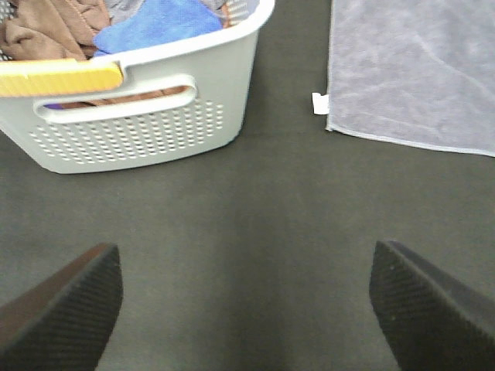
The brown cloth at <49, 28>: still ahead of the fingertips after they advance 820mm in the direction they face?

Nope.

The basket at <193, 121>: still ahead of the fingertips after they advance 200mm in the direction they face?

Yep.

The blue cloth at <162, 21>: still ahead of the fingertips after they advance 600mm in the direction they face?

Nope.

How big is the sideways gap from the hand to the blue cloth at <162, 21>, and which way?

8.8cm left.

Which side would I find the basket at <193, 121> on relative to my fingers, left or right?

Left.

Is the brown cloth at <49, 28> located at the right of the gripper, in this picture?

Nope.

